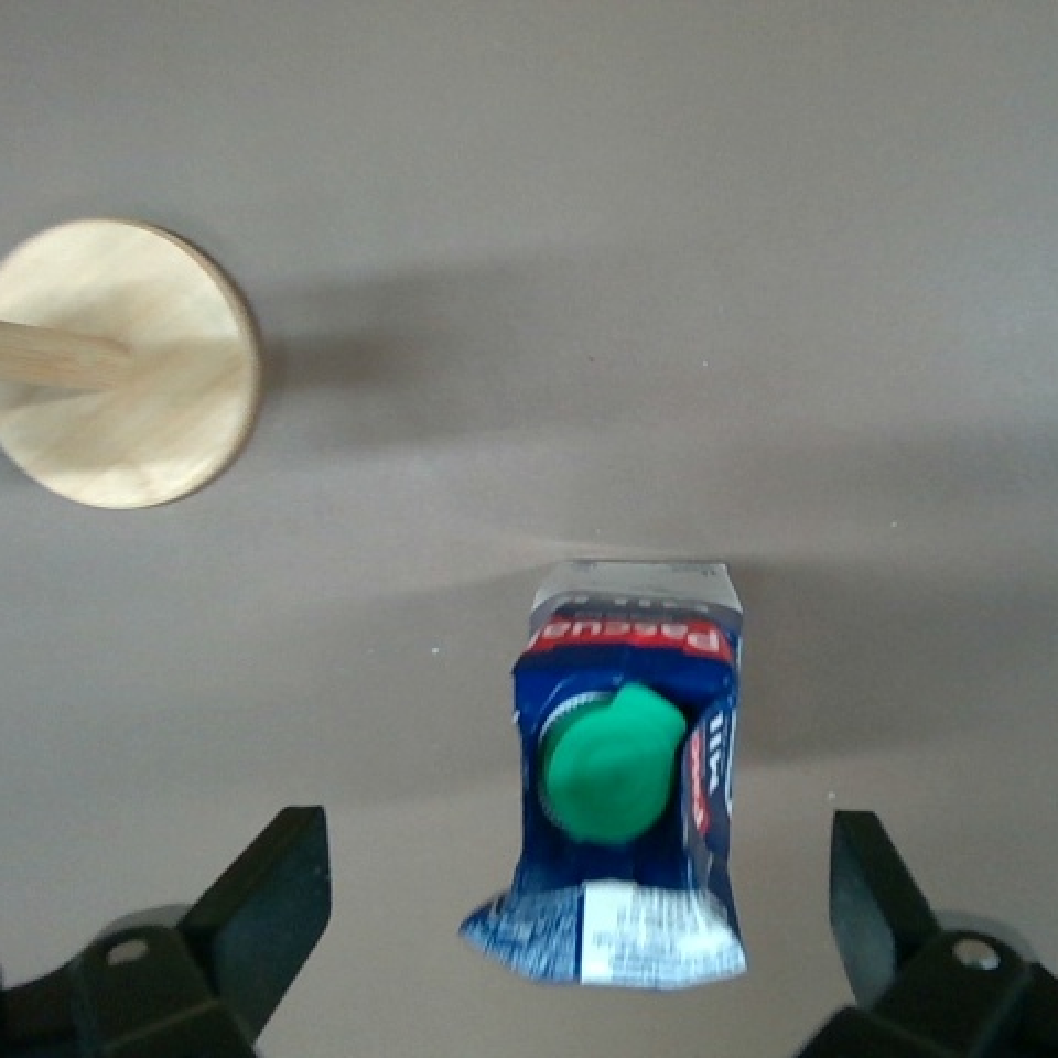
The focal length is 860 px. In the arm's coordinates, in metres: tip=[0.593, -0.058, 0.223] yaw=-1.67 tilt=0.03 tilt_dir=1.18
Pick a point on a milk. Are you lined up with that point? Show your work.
Milk: at (609, 761)
Spot straight below the gripper: (592, 797)
Error right in the image ≈ 0.004 m
Error up in the image ≈ 0.008 m
Image right, in the arm's axes = (cos(yaw), sin(yaw)) = (cos(-1.67), sin(-1.67)) = (-0.099, -0.995)
Image up, in the arm's axes = (-sin(yaw), cos(yaw)) = (0.995, -0.099)
Move = error right × image right + error up × image up = 0.004 × (-0.099, -0.995) + 0.008 × (0.995, -0.099) = (0.008, -0.005) m
New position = tip + move = (0.593, -0.058) + (0.008, -0.005) = (0.601, -0.063) m
Distance to move = √(0.008² + (-0.005)²) = 0.009 m
Lined up (within 0.02 m)? 0.009 < 0.02, so yes
